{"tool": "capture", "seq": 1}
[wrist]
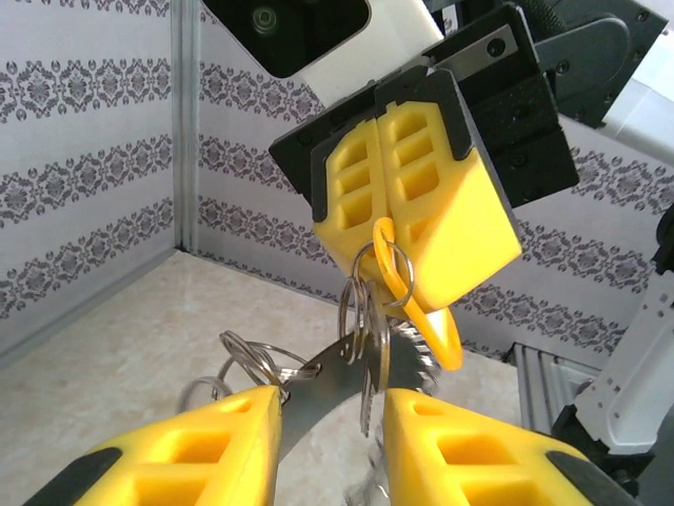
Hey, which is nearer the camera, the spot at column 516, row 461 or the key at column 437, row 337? I'd say the spot at column 516, row 461.
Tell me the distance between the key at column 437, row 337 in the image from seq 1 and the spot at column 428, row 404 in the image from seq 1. Just about 0.024 metres.
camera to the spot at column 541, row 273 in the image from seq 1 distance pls It's roughly 0.719 metres from the lens.
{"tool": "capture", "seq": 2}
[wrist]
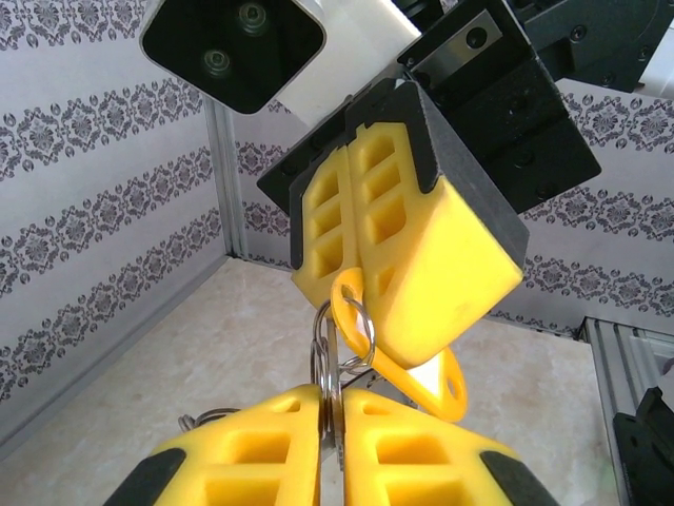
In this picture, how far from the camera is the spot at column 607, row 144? It's 0.595 metres away.
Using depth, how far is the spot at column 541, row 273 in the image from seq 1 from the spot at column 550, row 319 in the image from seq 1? Somewhere around 0.096 metres.
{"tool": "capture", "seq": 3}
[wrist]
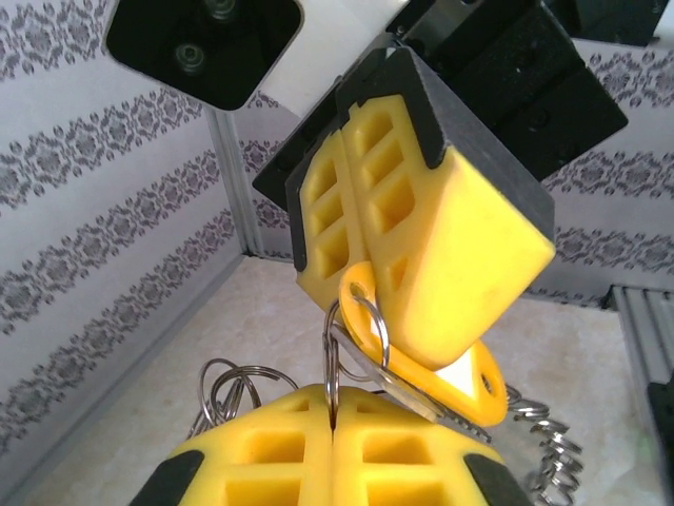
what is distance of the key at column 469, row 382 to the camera It's roughly 0.084 metres from the lens.
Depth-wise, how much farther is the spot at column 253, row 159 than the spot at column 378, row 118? Something like 0.755 metres.
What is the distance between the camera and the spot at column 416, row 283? Close to 0.075 metres.
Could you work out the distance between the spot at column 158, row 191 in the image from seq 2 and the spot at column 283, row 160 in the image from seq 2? I'd say 0.648 metres.
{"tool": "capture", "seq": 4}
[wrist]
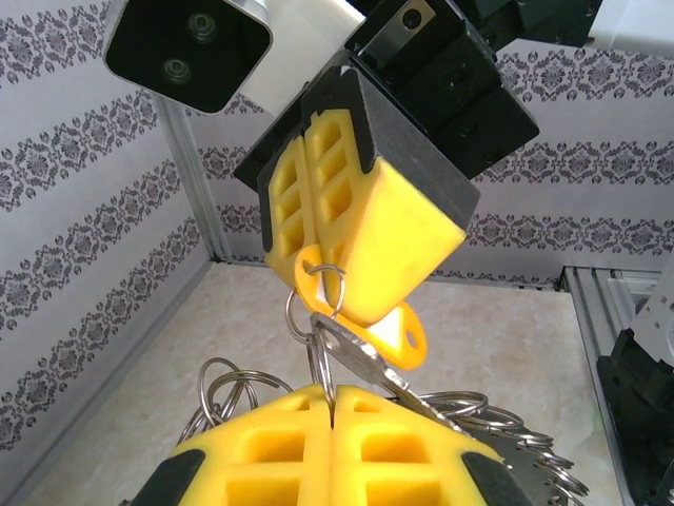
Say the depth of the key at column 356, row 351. Somewhere near 0.092 metres.
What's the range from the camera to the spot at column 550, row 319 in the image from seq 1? Roughly 0.749 metres.
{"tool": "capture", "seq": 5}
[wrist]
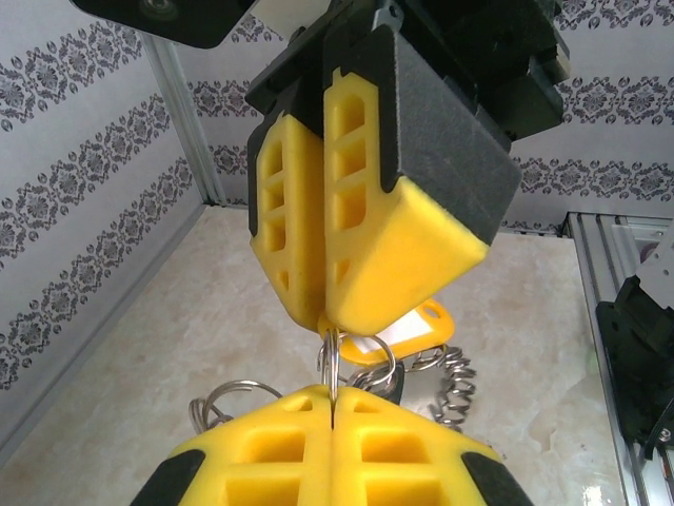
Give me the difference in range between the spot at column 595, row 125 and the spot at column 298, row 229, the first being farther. Estimated 0.511 metres.
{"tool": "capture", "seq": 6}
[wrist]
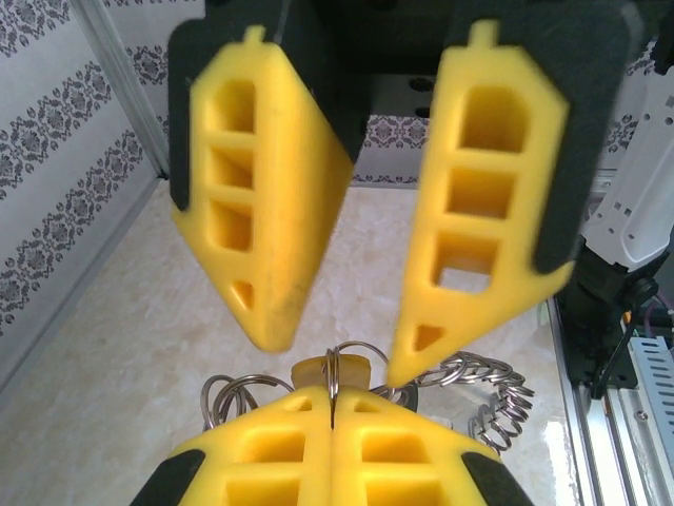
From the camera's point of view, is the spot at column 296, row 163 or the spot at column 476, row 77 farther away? The spot at column 296, row 163, I'd say.
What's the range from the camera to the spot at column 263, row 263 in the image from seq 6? Estimated at 0.084 metres.
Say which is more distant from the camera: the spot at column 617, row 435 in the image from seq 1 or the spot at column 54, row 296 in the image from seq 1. The spot at column 54, row 296 in the image from seq 1 lies farther out.
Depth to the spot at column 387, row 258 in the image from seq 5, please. It's roughly 0.092 metres from the lens.
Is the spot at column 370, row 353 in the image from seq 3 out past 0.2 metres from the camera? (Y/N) N
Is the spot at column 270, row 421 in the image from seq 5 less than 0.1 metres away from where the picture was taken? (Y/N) Y
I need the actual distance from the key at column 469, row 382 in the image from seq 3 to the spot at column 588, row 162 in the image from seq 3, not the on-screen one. 0.668 metres
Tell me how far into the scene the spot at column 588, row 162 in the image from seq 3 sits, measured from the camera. The spot at column 588, row 162 in the image from seq 3 sits about 0.620 metres away.
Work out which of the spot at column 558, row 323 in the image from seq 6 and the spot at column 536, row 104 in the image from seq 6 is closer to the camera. The spot at column 536, row 104 in the image from seq 6 is closer.
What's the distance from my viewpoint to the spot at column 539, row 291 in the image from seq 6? It's about 0.068 metres away.
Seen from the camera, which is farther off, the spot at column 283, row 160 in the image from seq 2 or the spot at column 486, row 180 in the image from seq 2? That would be the spot at column 283, row 160 in the image from seq 2.
